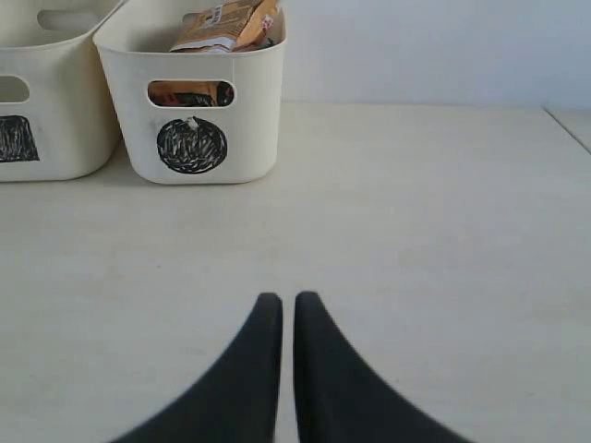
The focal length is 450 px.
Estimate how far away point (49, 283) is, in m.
0.366
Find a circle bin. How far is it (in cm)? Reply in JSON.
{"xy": [250, 111], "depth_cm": 43.1}
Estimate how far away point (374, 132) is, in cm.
60.1
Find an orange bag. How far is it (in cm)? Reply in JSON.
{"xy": [226, 22], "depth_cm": 49.3}
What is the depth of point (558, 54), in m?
0.624
